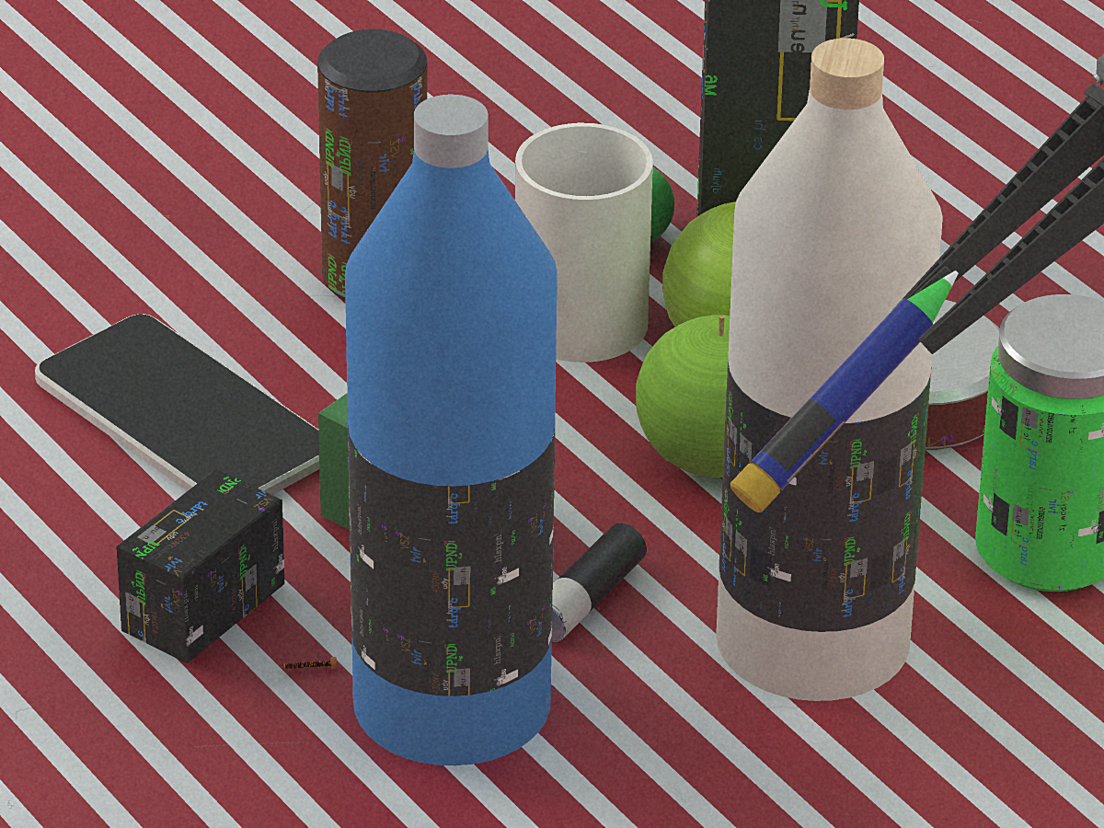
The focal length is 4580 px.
Where along the depth axis is the can @ (363,134), counting from the camera?
A. 4.01 m B. 2.21 m
B
how far is it the battery @ (594,576) to the phone @ (180,407)
A. 0.24 m B. 0.42 m
A
How far away does the battery @ (594,576) sit from the point where this was shot?
A. 2.08 m B. 1.31 m C. 3.30 m
A
If I'm looking through this camera, how far away is the phone @ (180,407)?
A. 2.19 m B. 4.77 m
A
How far is the can @ (363,134) to the box @ (201,565)?
A. 0.44 m B. 0.28 m
B
is the surface at (588,282) closer than 1.4 m to the camera
A. No B. Yes
A
Estimate how far the surface at (1077,16) lies from the surface at (930,417) in the physical scene.
A. 0.19 m B. 0.41 m C. 0.87 m D. 1.85 m
B
